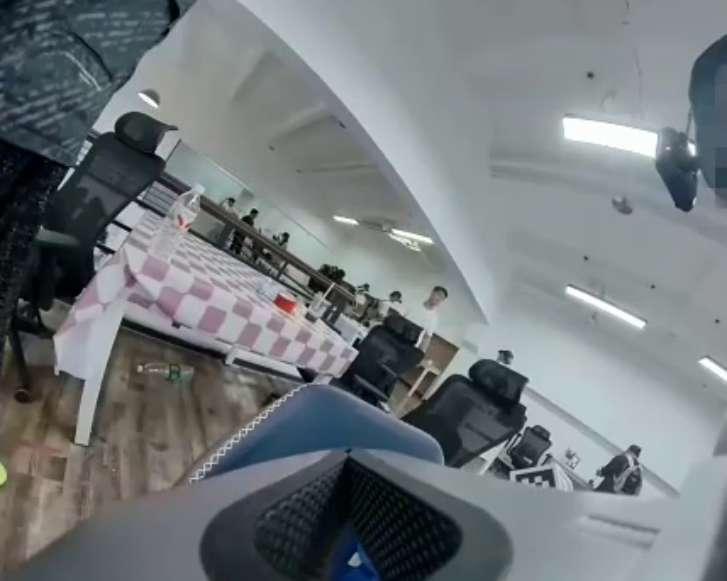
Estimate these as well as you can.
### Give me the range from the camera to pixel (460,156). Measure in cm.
Approx. 279.9 centimeters

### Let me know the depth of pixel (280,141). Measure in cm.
Approx. 594.1 centimeters

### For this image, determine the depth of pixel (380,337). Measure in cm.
Approx. 203.3 centimeters

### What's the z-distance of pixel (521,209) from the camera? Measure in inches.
Approx. 135.9 inches

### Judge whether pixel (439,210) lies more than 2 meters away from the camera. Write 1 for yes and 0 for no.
1

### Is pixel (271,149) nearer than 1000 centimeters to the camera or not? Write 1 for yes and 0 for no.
1

